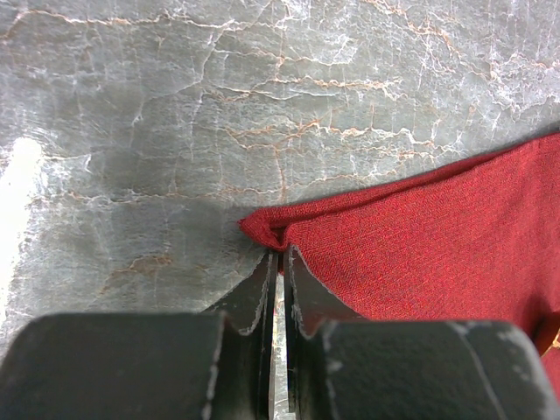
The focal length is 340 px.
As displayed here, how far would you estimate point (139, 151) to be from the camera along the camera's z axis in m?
0.120

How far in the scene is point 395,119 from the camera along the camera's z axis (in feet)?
0.564

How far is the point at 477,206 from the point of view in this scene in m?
0.210

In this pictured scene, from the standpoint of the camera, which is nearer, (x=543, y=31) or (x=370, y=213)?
(x=370, y=213)

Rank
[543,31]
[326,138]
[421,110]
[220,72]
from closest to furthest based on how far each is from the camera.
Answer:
[220,72], [326,138], [421,110], [543,31]

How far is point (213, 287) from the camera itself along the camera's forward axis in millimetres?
143

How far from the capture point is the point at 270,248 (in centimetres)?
15.1

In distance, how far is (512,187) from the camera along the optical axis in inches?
8.74

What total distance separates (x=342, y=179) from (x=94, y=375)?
0.471 ft

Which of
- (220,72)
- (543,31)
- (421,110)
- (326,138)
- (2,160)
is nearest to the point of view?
(2,160)

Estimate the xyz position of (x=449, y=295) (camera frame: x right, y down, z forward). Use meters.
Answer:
(0.104, 0.053, 0.216)

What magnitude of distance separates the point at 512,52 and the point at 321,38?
0.138 m

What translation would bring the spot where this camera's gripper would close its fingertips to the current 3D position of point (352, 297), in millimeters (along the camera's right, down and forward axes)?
(37, 27, 30)

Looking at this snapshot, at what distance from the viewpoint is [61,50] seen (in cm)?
10.5

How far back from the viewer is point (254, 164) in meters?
0.142

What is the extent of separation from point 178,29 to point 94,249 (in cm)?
8.3

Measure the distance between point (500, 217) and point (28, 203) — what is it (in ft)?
0.828

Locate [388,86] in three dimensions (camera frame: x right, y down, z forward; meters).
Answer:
(0.050, -0.061, 0.166)

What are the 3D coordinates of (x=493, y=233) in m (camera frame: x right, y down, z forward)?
(0.137, 0.015, 0.224)

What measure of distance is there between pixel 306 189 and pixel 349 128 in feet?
0.117

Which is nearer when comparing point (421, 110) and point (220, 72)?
point (220, 72)

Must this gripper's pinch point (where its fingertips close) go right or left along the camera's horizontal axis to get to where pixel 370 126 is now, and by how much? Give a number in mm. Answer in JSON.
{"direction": "right", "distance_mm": 43}

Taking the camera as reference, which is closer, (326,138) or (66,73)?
(66,73)

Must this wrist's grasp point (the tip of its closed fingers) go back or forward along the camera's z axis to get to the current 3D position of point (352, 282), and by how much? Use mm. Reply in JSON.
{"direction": "forward", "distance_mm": 27}

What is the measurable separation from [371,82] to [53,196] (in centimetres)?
13.8

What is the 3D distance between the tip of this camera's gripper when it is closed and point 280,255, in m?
0.003

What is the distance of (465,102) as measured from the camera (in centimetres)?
19.4
